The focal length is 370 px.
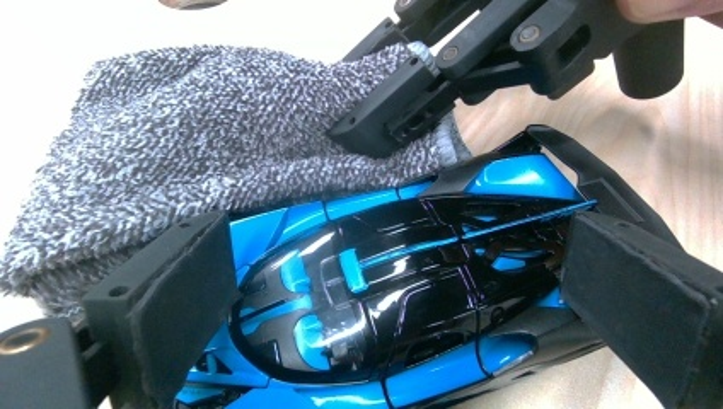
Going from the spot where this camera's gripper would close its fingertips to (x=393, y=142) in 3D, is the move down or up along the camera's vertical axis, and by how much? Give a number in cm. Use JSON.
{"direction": "up", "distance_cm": 2.9}

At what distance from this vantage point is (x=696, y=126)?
184 mm

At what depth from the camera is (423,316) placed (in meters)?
0.09

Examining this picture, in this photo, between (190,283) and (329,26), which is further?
(329,26)

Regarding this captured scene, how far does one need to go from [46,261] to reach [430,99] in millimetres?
111

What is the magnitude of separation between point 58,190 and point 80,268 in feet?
0.09

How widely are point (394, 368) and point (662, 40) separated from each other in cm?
15.8

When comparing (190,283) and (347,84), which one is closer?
(190,283)

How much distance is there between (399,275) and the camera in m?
0.09

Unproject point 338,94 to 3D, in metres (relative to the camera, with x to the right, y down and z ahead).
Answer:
(-0.008, -0.037, 0.123)

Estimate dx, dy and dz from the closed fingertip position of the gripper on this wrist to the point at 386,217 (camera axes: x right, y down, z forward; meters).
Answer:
(-0.003, -0.004, -0.010)

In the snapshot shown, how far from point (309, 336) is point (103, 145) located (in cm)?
8.0

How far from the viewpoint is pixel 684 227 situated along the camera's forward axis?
145 mm

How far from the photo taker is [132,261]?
64mm

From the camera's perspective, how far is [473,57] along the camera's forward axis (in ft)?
0.34

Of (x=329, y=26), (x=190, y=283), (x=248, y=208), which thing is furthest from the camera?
(x=329, y=26)

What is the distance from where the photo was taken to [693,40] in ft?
0.78

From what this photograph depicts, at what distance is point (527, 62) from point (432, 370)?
0.08 meters

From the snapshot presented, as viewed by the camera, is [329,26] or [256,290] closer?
[256,290]

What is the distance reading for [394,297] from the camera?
0.287 feet

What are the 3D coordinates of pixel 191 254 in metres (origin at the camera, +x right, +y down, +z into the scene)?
(-0.032, 0.009, 0.069)

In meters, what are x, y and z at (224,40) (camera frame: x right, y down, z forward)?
(-0.078, -0.094, 0.210)

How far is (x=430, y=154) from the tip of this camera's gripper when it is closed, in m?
0.03

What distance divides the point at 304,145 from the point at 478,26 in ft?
0.21

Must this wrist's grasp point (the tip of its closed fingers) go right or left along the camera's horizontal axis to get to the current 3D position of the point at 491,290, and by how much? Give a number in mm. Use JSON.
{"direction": "right", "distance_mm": 23}

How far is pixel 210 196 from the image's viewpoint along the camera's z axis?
0.11m

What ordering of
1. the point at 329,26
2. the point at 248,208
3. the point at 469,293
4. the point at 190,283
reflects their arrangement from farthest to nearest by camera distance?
the point at 329,26 → the point at 248,208 → the point at 469,293 → the point at 190,283
